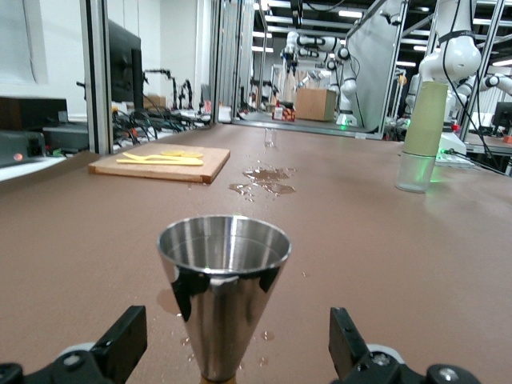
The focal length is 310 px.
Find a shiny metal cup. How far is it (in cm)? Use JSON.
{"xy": [222, 262], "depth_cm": 17.0}
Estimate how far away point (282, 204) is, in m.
0.525
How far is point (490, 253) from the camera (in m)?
0.408
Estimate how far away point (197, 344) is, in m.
0.161
